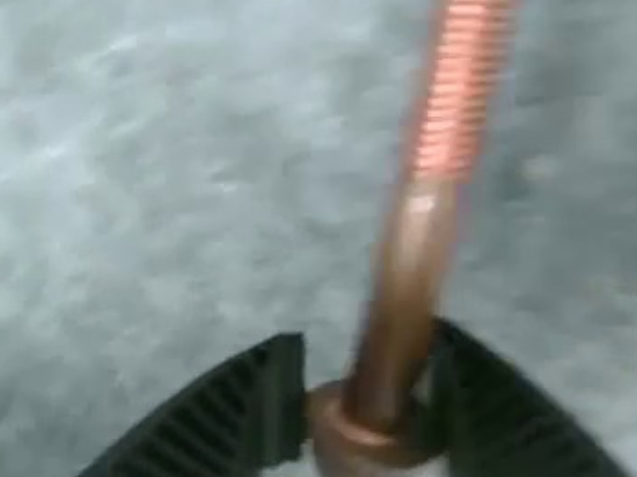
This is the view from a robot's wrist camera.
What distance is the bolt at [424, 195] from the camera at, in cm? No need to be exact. It's 10 centimetres away.
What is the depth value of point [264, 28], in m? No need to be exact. That's 0.15 metres.
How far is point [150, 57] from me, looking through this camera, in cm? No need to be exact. Depth: 15 centimetres.
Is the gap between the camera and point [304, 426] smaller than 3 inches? no
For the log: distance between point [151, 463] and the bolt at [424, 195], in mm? Looks like 45 millimetres.
